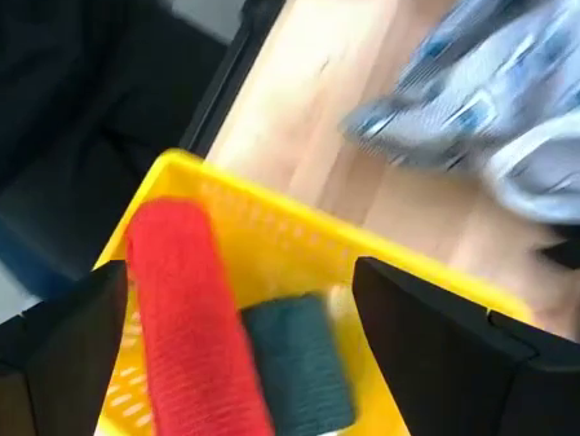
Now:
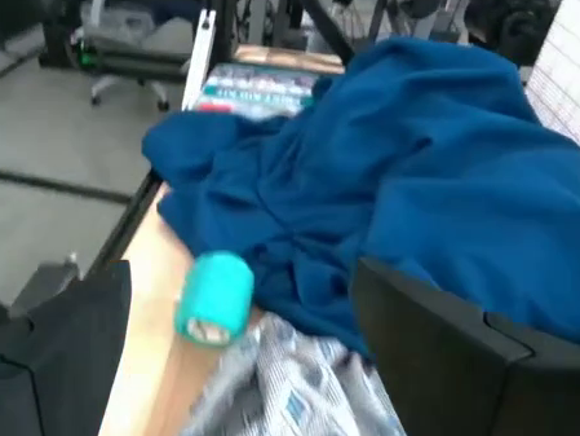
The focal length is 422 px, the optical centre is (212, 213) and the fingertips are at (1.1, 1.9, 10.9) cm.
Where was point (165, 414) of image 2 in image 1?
[385, 40]
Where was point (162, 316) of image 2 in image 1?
out of view
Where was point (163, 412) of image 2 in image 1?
[383, 38]
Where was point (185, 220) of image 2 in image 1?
out of view
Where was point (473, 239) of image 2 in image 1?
out of view
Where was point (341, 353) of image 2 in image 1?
out of view
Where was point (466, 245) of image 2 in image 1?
out of view
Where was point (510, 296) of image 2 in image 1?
out of view
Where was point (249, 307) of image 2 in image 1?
out of view
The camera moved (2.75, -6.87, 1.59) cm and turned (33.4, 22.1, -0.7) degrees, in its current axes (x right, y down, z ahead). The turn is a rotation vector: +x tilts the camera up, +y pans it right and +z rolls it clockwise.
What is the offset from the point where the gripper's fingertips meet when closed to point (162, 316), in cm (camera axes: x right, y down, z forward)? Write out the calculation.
In image 1: out of view, so can't triangulate
Depth by eye ≈ 31.5 cm
Right of the camera = (x − centre x) × depth ÷ focal length = (162 − 212) × 31.5 ÷ 422 = -3.7 cm
Down from the camera = (y − centre y) × depth ÷ focal length = (316 − 213) × 31.5 ÷ 422 = 7.7 cm
Offset = (right, down, depth) − fingertips = (-3.7, 7.7, 31.5) − (1.1, 1.9, 10.9) = (-4.8, 5.8, 20.6) cm
Would the fingertips close on that exact spot? no
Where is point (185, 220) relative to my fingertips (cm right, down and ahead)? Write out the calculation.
In image 1: out of view, so can't triangulate
Depth by eye ≈ 37.0 cm
Right of the camera = (x − centre x) × depth ÷ focal length = (185 − 212) × 37.0 ÷ 422 = -2.4 cm
Down from the camera = (y − centre y) × depth ÷ focal length = (220 − 213) × 37.0 ÷ 422 = 0.6 cm
Offset = (right, down, depth) − fingertips = (-2.4, 0.6, 37.0) − (1.1, 1.9, 10.9) = (-3.5, -1.3, 26.1) cm
Would the fingertips close on that exact spot? no
